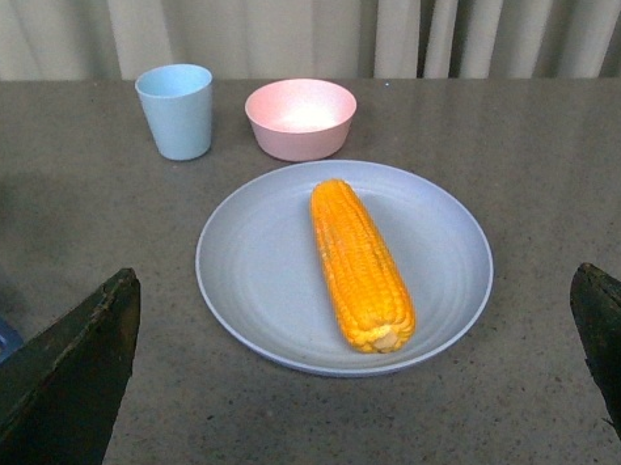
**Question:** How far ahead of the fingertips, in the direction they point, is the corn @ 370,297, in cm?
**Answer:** Approximately 16.8 cm.

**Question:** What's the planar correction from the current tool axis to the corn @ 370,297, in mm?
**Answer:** Move the gripper 29 mm to the right and 170 mm down.

